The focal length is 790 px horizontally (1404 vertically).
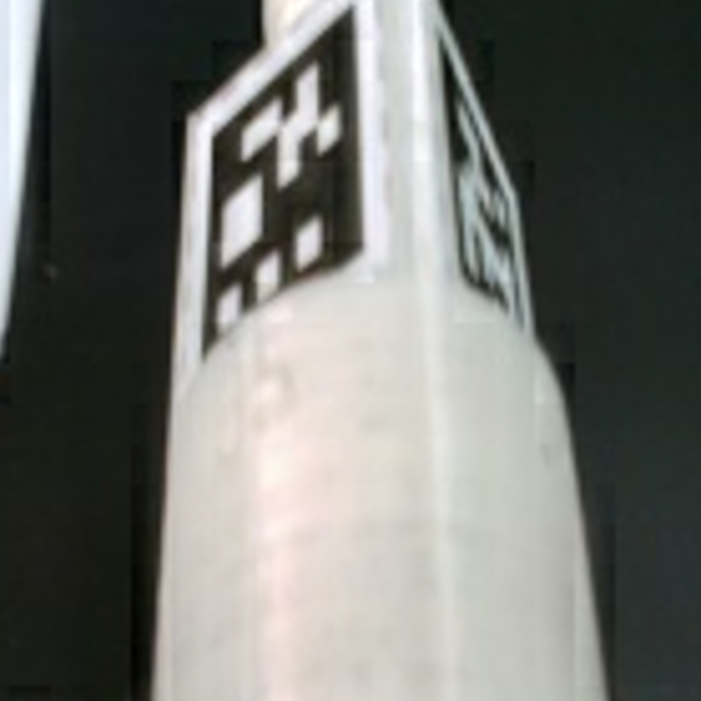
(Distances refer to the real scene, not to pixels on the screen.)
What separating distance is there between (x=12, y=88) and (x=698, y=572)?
0.175 metres

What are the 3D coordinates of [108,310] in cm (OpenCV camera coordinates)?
(-5.6, -0.5, 18.2)

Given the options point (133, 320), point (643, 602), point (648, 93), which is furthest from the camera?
point (648, 93)

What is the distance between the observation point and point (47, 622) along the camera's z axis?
156mm

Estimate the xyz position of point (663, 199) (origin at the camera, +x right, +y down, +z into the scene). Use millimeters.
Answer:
(76, -21, 194)

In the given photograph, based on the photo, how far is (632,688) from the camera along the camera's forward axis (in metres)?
0.153

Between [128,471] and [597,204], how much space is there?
0.115m

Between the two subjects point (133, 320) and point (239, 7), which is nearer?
point (133, 320)

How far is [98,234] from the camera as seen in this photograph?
7.49 inches

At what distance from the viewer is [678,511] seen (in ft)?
0.545

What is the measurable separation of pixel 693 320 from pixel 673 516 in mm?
31

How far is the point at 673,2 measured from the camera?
0.719 ft

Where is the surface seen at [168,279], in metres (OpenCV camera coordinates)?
(-0.043, -0.009, 0.186)

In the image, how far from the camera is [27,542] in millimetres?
162

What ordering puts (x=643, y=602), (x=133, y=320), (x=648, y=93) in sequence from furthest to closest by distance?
1. (x=648, y=93)
2. (x=133, y=320)
3. (x=643, y=602)

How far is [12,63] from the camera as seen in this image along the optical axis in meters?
0.209

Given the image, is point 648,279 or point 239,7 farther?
point 239,7

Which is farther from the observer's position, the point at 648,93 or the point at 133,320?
the point at 648,93

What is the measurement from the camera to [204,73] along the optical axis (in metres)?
0.210

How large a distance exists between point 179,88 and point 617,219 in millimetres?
112

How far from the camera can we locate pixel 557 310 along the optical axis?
0.600ft

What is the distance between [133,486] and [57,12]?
0.091 meters
